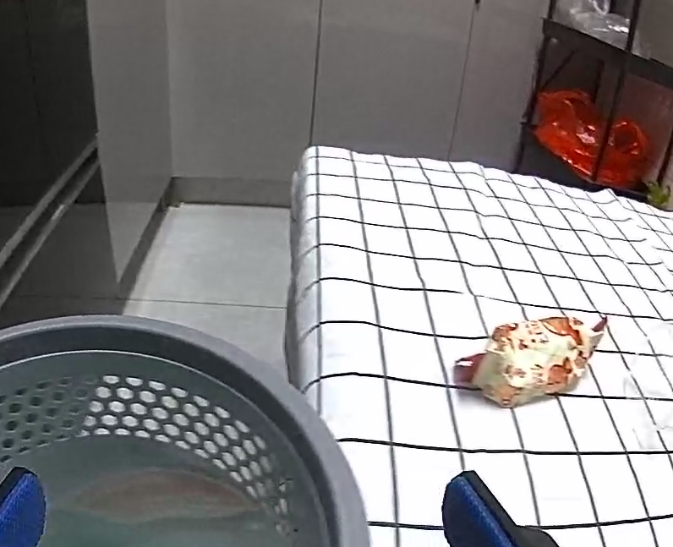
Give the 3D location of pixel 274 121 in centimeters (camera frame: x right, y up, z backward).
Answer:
(-14.1, 37.3, -122.4)

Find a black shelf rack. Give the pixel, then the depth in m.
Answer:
[624,45], 0.807 m

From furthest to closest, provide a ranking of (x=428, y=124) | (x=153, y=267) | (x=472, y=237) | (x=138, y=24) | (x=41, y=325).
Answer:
(x=428, y=124), (x=153, y=267), (x=138, y=24), (x=472, y=237), (x=41, y=325)

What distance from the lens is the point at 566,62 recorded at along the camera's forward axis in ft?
3.751

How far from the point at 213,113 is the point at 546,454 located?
1133 mm

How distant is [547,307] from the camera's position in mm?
388

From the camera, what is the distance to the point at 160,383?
28.2cm

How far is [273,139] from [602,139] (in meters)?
0.763

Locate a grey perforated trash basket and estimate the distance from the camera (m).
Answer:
(333, 484), 0.205 m

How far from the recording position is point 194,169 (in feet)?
4.196

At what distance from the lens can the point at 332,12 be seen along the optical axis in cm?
108.2

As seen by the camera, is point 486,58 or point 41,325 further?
point 486,58

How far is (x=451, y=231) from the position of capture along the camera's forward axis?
1.518 feet

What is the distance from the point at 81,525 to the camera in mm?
330

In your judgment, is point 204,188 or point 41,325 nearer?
point 41,325

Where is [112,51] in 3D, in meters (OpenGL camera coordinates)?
(-0.343, 0.369, -0.727)

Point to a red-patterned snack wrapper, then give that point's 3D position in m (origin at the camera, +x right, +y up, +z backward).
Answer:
(533, 361), at (0.120, -0.049, -0.294)

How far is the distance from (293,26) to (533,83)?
1.959 feet

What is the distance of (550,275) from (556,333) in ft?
0.451

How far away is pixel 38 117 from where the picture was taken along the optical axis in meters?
0.501
